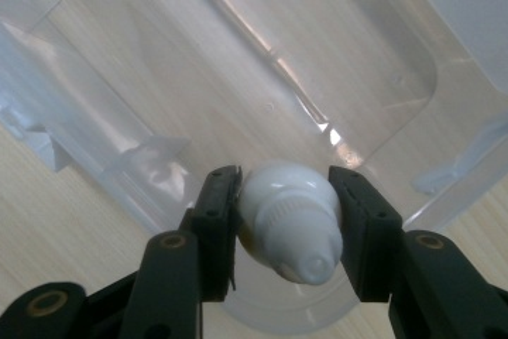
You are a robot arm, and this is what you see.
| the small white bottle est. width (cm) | 3 |
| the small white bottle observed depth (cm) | 7 |
